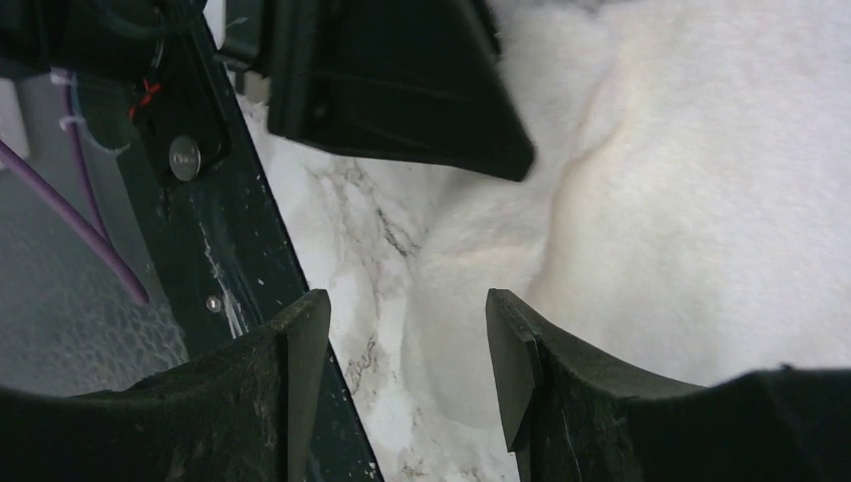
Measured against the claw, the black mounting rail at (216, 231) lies left.
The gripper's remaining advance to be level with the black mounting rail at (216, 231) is 4.5 inches.
